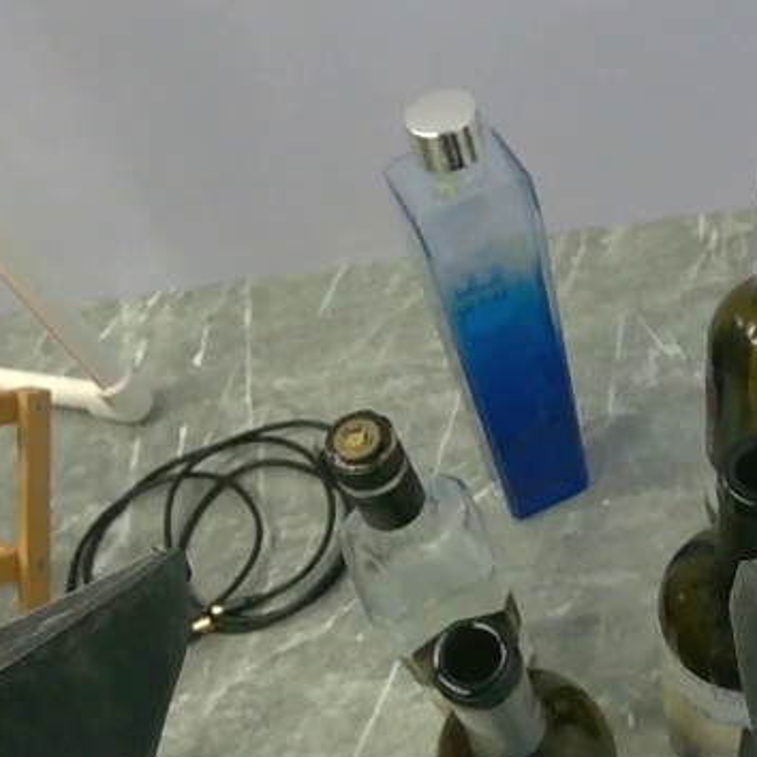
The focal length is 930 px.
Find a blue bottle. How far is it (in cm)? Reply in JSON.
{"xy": [465, 193], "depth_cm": 42.5}
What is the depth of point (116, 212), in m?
0.79
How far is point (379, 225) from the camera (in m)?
0.80
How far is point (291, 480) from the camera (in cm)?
70.5
